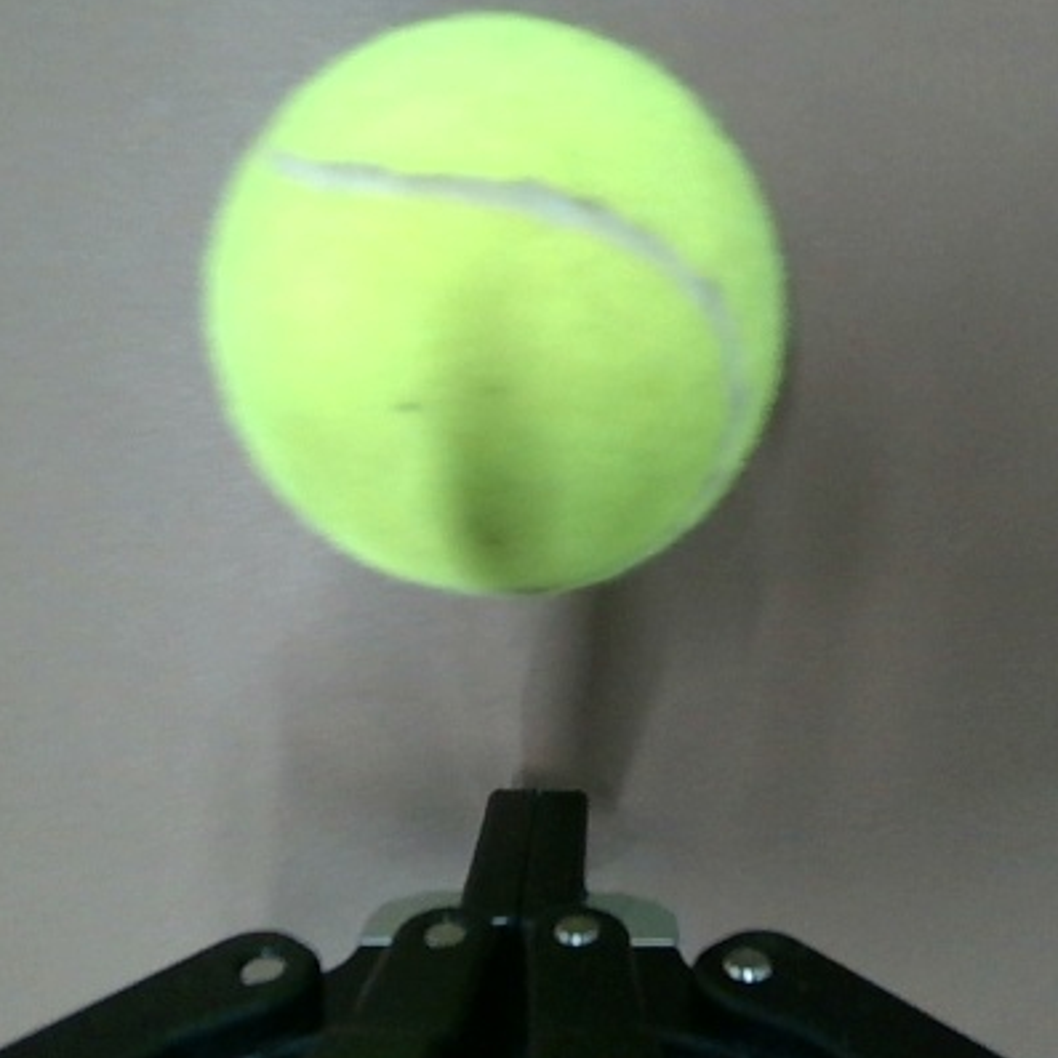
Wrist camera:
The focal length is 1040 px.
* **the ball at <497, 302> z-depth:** 9.8 centimetres
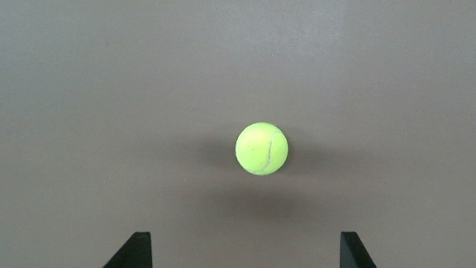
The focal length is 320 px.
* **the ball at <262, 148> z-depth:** 38.2 centimetres
